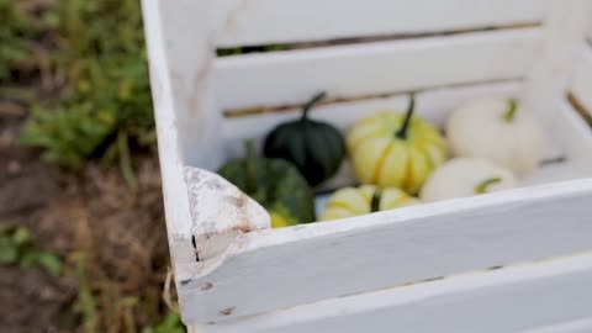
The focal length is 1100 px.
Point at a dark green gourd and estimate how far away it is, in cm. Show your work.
Location: (273, 185)
Edge pixels: (231, 160), (313, 213)
Size in pixels = √((313 - 231)² + (213 - 160)²) = 98 px
Actual size ≈ 8.6 cm
Depth = focal length · actual size / size in pixels = 1100 · 8.6 / 98 = 96.5 cm
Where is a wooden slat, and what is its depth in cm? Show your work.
Location: (375, 68)
Edge pixels: (217, 85), (535, 51)
Size in pixels = √((535 - 217)² + (85 - 51)²) = 320 px
Actual size ≈ 30.4 cm
Depth = focal length · actual size / size in pixels = 1100 · 30.4 / 320 = 104.5 cm
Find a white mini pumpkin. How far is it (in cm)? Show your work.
Location: (497, 133)
Edge pixels: (448, 120), (544, 147)
Size in pixels = √((544 - 448)² + (147 - 120)²) = 100 px
Actual size ≈ 9.4 cm
Depth = focal length · actual size / size in pixels = 1100 · 9.4 / 100 = 103.4 cm
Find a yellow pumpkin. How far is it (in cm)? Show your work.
Location: (365, 201)
Edge pixels: (324, 207), (417, 199)
Size in pixels = √((417 - 324)² + (207 - 199)²) = 93 px
Actual size ≈ 8.1 cm
Depth = focal length · actual size / size in pixels = 1100 · 8.1 / 93 = 95.8 cm
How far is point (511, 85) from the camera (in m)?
1.10
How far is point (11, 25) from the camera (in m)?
1.38
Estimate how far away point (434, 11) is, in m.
1.02
